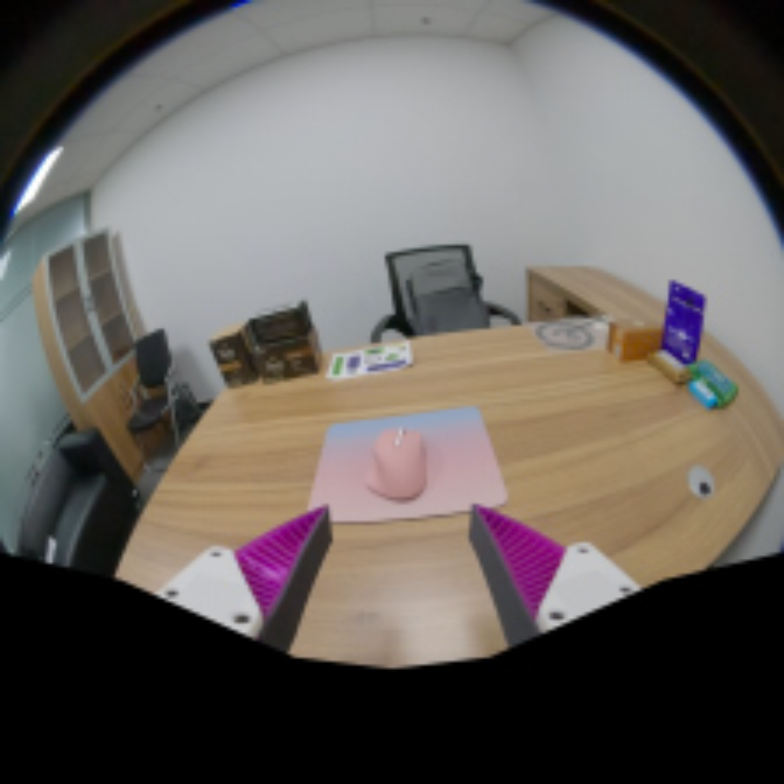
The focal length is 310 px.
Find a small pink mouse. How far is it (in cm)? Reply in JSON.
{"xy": [397, 470], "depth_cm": 38.2}
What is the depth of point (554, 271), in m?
1.299
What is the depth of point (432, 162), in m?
1.399
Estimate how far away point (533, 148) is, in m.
1.272
